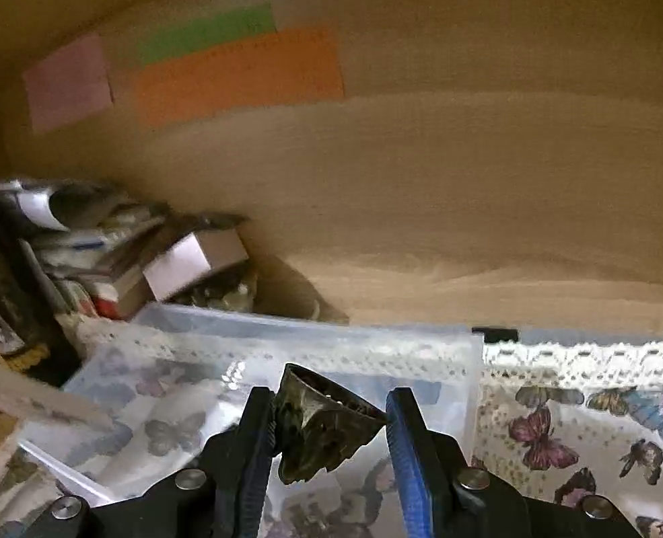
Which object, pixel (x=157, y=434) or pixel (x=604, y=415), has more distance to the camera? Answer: pixel (x=157, y=434)
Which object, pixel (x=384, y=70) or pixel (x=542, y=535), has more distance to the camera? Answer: pixel (x=384, y=70)
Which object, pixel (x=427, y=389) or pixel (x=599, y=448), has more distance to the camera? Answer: pixel (x=427, y=389)
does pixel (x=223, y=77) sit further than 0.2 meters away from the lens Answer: yes
